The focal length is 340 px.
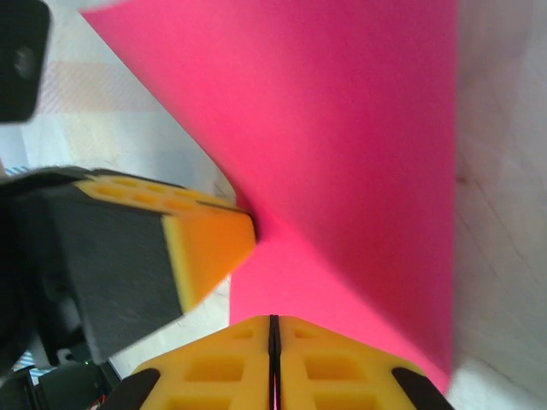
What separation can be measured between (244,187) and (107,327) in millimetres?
69

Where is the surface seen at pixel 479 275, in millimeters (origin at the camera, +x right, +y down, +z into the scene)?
(50, 16, 78)

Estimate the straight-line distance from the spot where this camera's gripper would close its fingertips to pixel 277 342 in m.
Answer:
0.020

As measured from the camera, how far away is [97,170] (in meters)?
0.141

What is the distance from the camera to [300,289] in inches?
4.88

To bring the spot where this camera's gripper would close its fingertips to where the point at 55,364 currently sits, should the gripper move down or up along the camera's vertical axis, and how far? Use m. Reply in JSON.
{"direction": "down", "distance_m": 0.020}

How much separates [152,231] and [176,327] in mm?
143

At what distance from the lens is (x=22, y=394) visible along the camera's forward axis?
0.364 m

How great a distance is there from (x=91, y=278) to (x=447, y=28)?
0.116 m

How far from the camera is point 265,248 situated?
13.5cm

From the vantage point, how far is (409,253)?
0.088 metres

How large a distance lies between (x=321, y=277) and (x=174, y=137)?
105 millimetres

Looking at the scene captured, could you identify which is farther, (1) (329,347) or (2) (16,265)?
(2) (16,265)

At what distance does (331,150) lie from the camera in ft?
0.324

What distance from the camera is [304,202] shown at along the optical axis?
0.112 metres

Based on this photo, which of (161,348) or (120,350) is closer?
(120,350)

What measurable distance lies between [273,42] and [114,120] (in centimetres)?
16.0

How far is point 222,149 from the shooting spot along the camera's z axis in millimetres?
141

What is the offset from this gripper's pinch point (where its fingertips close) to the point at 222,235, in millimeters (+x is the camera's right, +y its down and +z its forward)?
(-18, -25, 27)

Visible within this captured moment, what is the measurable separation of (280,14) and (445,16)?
4.9 centimetres

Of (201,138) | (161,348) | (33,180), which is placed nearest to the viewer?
(33,180)

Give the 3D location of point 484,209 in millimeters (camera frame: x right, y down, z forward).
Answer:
(48, 1, 75)

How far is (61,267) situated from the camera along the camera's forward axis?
0.105m

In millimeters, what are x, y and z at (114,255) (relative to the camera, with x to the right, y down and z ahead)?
(-48, 15, 103)

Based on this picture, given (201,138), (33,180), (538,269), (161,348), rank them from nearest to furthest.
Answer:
(538,269)
(33,180)
(201,138)
(161,348)

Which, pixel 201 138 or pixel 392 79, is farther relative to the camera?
pixel 201 138

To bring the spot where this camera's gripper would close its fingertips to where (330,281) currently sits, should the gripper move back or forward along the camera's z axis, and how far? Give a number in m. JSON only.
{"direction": "forward", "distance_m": 0.019}
